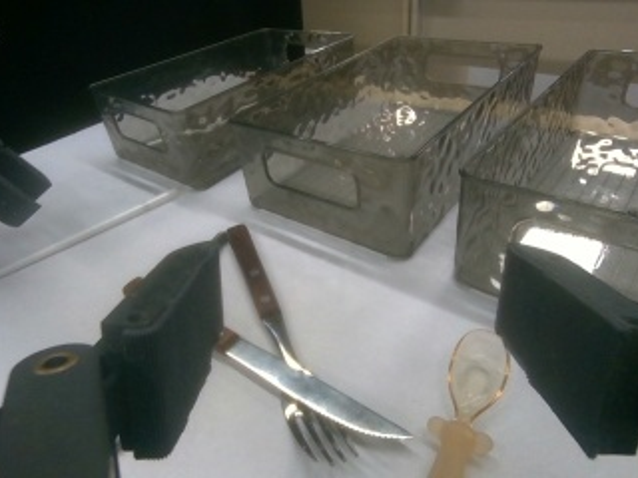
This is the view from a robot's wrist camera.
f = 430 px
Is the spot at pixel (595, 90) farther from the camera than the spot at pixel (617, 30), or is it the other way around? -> The spot at pixel (617, 30).
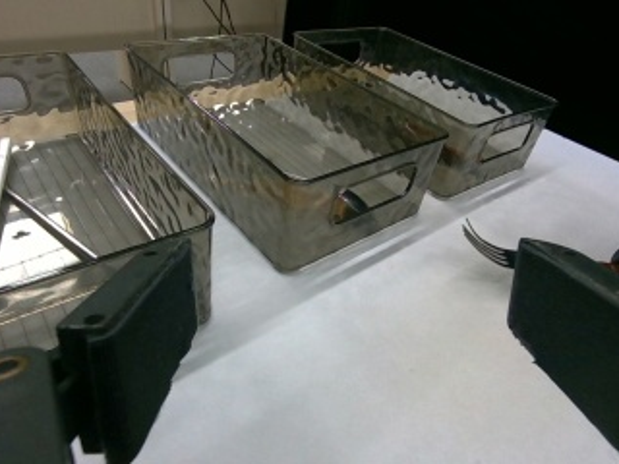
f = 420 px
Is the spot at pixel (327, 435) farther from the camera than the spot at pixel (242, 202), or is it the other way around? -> The spot at pixel (242, 202).
